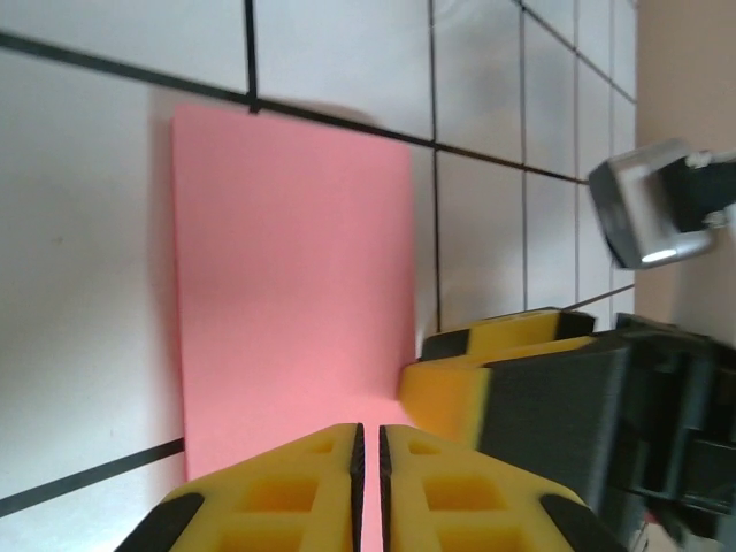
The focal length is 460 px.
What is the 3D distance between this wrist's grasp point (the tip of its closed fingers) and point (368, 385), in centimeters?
8.1

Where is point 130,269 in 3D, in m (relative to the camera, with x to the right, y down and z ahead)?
(-0.060, -0.002, 0.116)

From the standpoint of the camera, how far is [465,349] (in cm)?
20.8

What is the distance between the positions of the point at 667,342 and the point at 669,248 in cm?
3.8

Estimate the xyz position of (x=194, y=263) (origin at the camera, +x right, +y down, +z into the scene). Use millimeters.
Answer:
(-48, -4, 128)

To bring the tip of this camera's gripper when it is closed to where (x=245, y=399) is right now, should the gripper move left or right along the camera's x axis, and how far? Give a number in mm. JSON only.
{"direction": "left", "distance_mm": 39}

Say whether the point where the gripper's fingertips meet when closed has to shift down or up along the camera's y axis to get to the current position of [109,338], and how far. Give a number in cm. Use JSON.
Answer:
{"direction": "up", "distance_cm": 1.9}

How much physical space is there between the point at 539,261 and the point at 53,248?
11.05 inches

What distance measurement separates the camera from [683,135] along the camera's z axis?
1.737ft

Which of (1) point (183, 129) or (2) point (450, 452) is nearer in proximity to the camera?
(2) point (450, 452)

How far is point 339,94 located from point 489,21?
13.6 cm

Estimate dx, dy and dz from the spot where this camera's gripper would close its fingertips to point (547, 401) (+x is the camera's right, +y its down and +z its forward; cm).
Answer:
(4.9, 0.0, 3.1)

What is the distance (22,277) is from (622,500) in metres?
0.163

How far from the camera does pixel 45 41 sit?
0.101 metres

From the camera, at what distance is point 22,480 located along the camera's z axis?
100 millimetres

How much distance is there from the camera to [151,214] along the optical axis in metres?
0.120

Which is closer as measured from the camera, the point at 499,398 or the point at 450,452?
the point at 450,452

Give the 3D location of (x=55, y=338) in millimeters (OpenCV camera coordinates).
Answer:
(-72, 14, 104)

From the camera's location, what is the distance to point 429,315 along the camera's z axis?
215 millimetres

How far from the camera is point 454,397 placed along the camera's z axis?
137mm

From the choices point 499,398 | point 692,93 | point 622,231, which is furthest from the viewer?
point 692,93

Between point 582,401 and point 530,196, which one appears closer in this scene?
point 582,401

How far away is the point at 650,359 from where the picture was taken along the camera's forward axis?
0.126 m

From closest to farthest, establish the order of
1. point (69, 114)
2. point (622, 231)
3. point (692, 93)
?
point (69, 114)
point (622, 231)
point (692, 93)

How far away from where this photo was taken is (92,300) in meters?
0.110

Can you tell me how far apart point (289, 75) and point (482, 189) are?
13.4 centimetres
